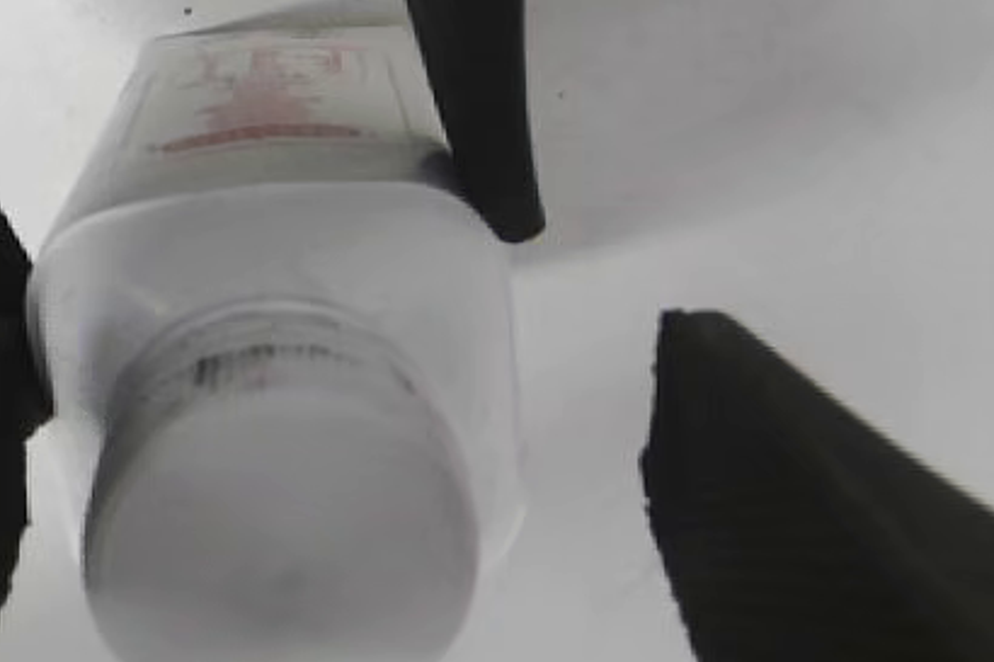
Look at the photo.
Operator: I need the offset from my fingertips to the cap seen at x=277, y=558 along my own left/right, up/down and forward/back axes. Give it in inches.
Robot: left by 0.3; down by 0.3; back by 0.5
